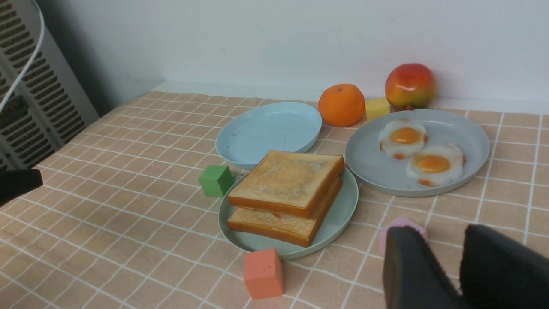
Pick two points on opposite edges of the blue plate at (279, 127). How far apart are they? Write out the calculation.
Actual size ~ 18.6 cm
Edge pixels: (216, 150), (321, 117)
Apparent size = sqrt((321 - 216)**2 + (150 - 117)**2) = 110 px
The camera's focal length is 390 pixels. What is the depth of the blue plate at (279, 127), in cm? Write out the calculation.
Depth = focal length * actual size / apparent size = 390 * 18.6 / 110 = 65.9 cm
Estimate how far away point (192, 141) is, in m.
0.734
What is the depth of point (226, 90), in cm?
88.3
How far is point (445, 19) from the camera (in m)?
0.581
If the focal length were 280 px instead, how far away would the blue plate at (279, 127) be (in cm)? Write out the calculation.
Depth = focal length * actual size / apparent size = 280 * 18.6 / 110 = 47.3 cm
